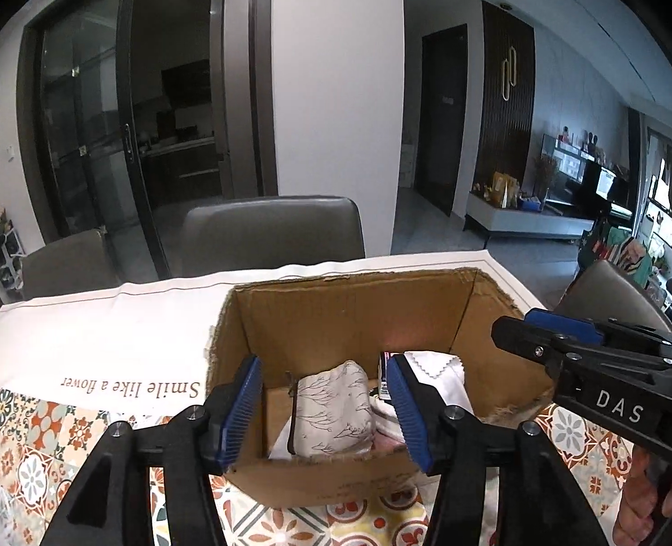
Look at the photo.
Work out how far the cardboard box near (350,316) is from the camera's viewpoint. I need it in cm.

About 24 cm from the camera.

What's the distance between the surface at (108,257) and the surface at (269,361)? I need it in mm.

509 mm or so.

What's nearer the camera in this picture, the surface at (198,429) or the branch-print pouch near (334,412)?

The surface at (198,429), it seems.

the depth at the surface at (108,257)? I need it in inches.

It's about 18 in away.

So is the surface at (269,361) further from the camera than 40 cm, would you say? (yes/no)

no

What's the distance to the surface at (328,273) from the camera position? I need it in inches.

Somewhere near 19 in.

